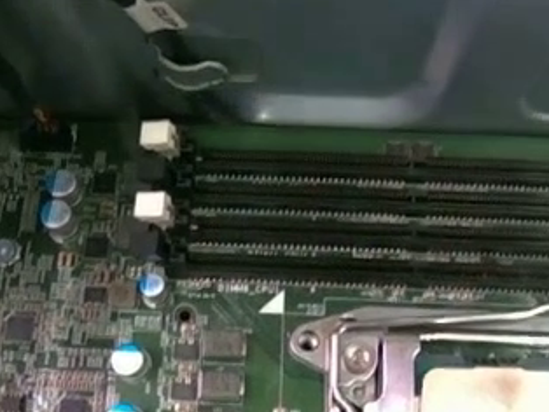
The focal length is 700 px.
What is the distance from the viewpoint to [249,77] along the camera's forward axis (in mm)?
189

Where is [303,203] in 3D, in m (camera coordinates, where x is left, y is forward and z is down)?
(-0.008, 0.190, 0.000)

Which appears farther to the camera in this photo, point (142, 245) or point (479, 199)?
point (479, 199)

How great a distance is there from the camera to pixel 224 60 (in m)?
0.183

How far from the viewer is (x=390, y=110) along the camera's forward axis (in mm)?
200

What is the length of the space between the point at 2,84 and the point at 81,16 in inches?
1.07

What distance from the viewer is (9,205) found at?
0.191 metres

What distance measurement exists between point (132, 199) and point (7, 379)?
0.057 m

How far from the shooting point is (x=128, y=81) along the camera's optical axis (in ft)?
0.613

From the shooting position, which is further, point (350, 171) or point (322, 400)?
point (350, 171)

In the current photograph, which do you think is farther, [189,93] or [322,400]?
[189,93]

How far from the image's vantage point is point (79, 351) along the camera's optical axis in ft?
0.574

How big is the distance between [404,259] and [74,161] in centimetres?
9.5

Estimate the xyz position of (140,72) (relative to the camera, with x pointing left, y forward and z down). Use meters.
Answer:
(0.035, 0.184, -0.034)

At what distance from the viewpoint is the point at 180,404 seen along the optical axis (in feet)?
0.556

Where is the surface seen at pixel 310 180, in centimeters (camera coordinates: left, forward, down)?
(-1.0, 19.4, -0.7)

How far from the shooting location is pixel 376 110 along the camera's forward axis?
20.0cm

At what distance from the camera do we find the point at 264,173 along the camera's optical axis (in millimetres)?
194

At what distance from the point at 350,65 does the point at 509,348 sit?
0.083 metres

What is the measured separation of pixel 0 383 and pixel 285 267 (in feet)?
0.258

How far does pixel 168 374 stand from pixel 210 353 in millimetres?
14
